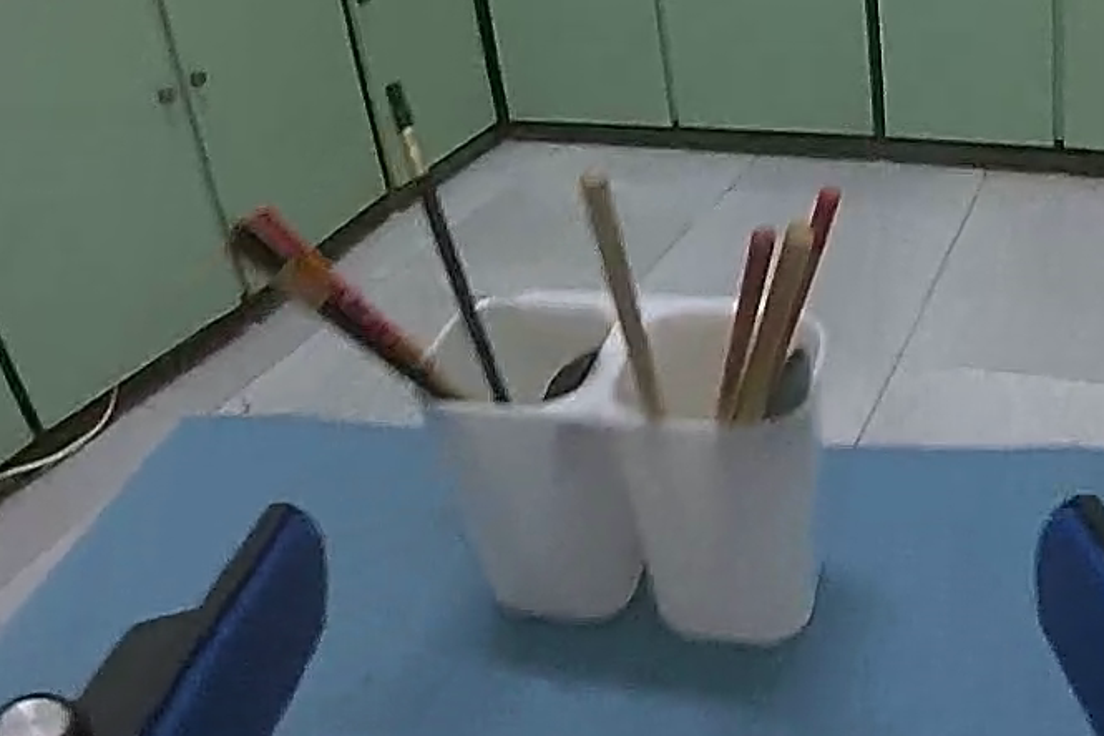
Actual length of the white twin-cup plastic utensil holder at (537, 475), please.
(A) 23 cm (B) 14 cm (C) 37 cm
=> B
